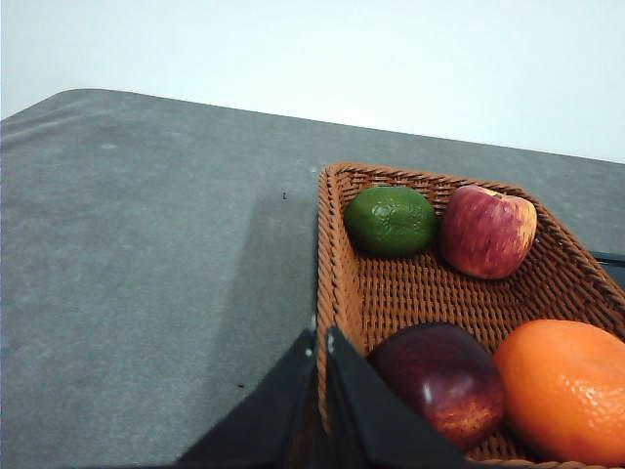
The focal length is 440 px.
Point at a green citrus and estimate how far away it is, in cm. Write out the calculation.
Pixel: (391, 221)
Opposite edges: (391, 187), (391, 257)
Apparent span = 257 − 187 = 70 px
True span ≈ 5.8 cm
Depth = focal length × true span ÷ apparent span = 440 × 5.8 ÷ 70 = 36.5 cm
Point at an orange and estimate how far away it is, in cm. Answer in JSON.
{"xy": [567, 391], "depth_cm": 20.4}
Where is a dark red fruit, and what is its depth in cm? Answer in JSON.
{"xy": [438, 380], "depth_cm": 19.6}
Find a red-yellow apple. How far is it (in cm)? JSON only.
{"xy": [486, 229], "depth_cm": 33.2}
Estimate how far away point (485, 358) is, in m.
0.212
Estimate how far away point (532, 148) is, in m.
0.755
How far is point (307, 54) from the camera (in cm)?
67.3
